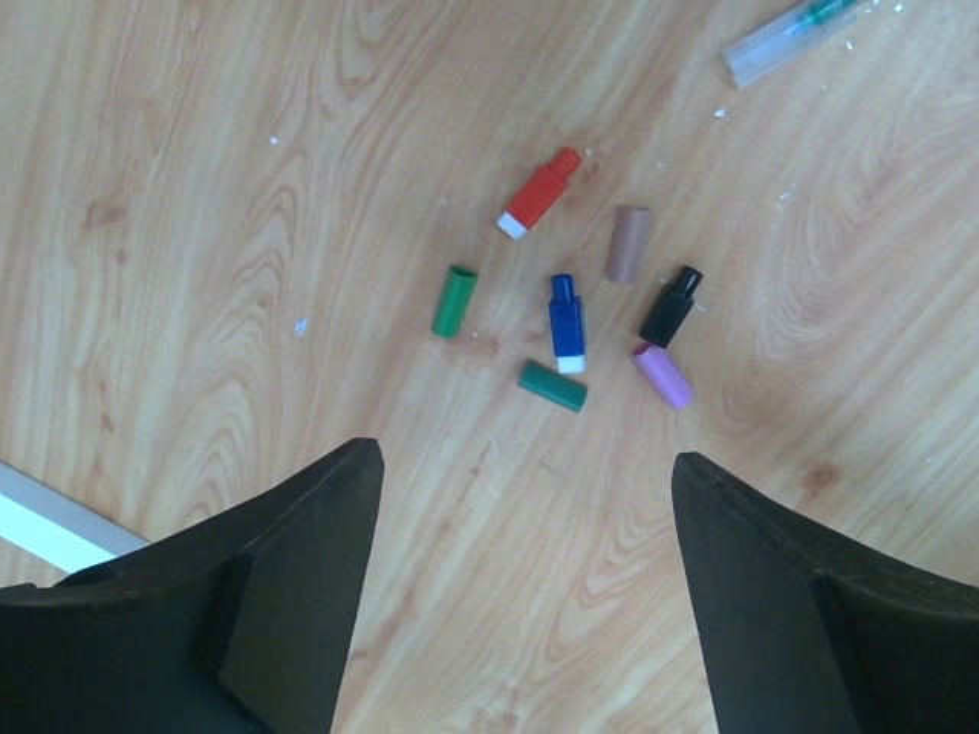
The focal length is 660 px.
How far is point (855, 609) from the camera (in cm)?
6.5
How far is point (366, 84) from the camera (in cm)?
26.6
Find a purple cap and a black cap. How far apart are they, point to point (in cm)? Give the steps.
Purple cap: at (650, 358), depth ~ 27.6 cm
Black cap: at (673, 305), depth ~ 26.5 cm
Gap in the image plane ~ 2.2 cm
Depth gap = 27.6 - 26.5 = 1.1 cm
Straight-line distance = sqrt(gap in the image plane**2 + depth gap**2) = sqrt(2.2**2 + 1.1**2) = 2.5 cm
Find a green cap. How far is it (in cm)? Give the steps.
Pixel: (462, 279)
Edge pixels: (441, 337), (465, 268)
Apparent span = sqrt((465 - 441)**2 + (337 - 268)**2) = 73 px
Physical span ~ 3.3 cm
Distance from the camera = focal length * physical span / apparent span = 660 * 3.3 / 73 = 29.8 cm
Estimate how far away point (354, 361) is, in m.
0.313
